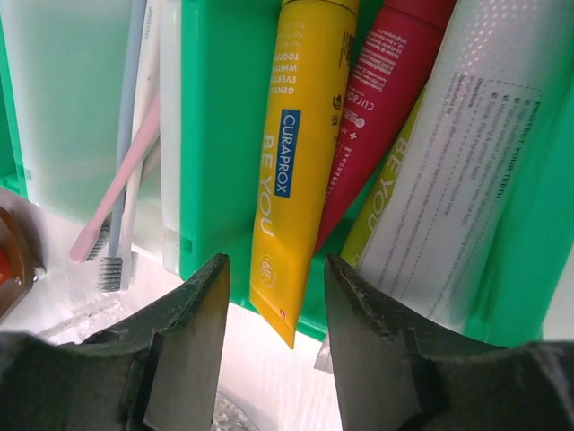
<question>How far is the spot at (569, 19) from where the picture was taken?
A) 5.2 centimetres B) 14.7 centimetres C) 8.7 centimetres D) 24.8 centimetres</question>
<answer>C) 8.7 centimetres</answer>
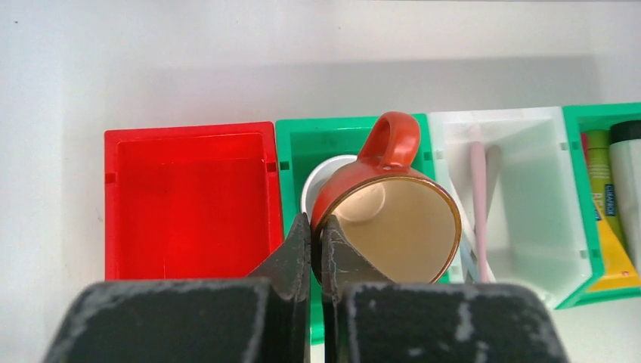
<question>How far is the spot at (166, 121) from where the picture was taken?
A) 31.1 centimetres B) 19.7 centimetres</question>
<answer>A) 31.1 centimetres</answer>
